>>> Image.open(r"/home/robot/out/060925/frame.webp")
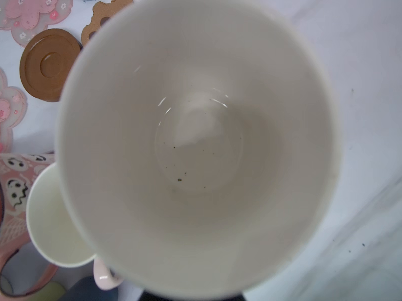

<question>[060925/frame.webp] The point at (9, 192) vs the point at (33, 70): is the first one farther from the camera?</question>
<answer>No.</answer>
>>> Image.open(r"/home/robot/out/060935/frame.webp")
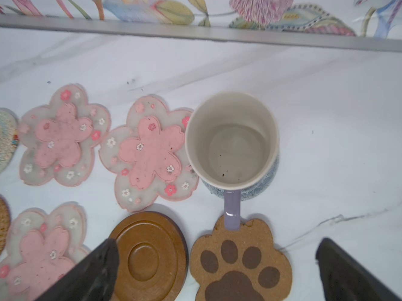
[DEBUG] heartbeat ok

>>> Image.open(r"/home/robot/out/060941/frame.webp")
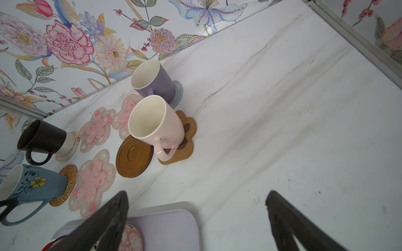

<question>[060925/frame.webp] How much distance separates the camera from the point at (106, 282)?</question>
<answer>0.147 m.</answer>
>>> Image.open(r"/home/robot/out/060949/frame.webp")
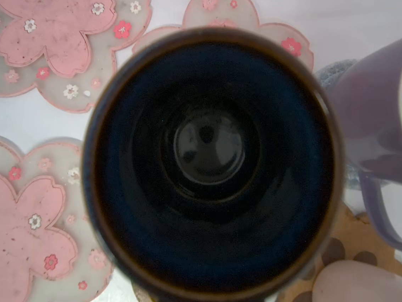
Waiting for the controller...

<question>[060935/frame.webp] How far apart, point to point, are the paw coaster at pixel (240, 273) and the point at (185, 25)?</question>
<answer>0.365 m.</answer>
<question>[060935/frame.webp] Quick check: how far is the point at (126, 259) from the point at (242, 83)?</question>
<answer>0.266 m.</answer>
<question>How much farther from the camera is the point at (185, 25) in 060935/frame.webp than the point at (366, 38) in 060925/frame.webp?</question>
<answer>0.121 m.</answer>
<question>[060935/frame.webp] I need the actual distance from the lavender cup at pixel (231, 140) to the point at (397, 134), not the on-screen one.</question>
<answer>0.206 m.</answer>
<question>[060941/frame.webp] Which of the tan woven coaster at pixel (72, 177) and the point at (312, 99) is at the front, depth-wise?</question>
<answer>The point at (312, 99).</answer>
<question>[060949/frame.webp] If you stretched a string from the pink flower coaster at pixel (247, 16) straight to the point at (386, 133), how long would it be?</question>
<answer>0.134 m.</answer>
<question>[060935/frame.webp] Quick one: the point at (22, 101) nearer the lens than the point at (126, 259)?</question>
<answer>No.</answer>
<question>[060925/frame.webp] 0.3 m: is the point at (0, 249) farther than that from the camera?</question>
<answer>No.</answer>
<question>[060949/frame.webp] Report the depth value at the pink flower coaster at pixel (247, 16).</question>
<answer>0.191 m.</answer>
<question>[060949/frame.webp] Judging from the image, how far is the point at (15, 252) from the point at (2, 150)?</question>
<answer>0.076 m.</answer>
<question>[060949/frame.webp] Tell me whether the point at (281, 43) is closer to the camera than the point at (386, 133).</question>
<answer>No.</answer>
